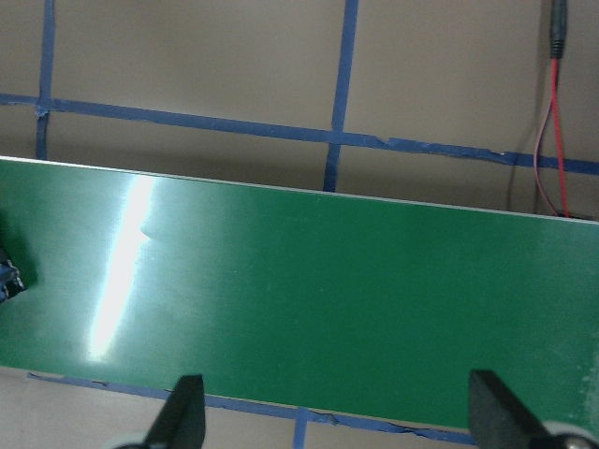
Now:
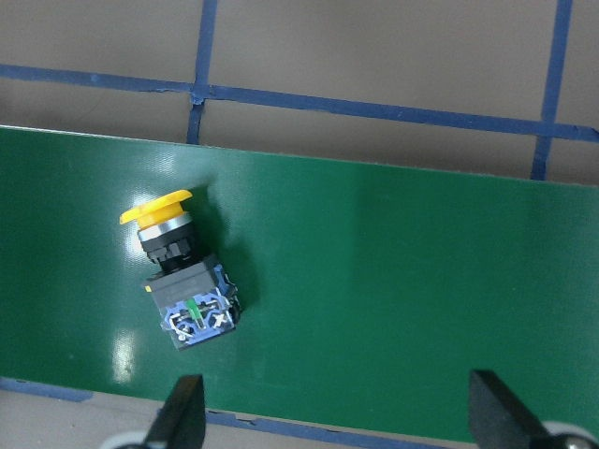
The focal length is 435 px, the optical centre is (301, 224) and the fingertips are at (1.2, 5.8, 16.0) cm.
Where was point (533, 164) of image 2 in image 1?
[326, 167]
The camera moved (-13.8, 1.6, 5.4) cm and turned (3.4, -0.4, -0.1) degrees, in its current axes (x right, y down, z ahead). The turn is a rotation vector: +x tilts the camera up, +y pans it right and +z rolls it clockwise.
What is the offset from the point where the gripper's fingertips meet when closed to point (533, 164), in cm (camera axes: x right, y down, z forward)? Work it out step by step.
Match in image 1: (326, 167)
Lens distortion: small
With the camera's turn undone = (326, 167) rotated by (-3.4, 0.4, 0.1) degrees = (329, 193)
Shift in x = 329 - 533 = -204 px
Pixels from centre = 329 - 301 = 28 px
Depth = (focal length * move right - pixels from centre * move ahead) / shift = (435 * (-13.8) - 28 * 5.4) / (-204) = (-6003 - 151.2) / (-204) = -6154.2 / (-204) = 30.2 cm
Right of the camera = (x - centre x) * depth / focal length = (533 - 301) * 30.2 / 435 = 16.1 cm
Down from the camera = (y - centre y) * depth / focal length = (164 - 224) * 30.2 / 435 = -4.2 cm
From the fingertips = (right, down, depth) - fingertips = (16.1, -4.2, 30.2) - (1.2, 5.8, 16.0) = (14.9, -10.0, 14.2) cm
Between the fingers? no
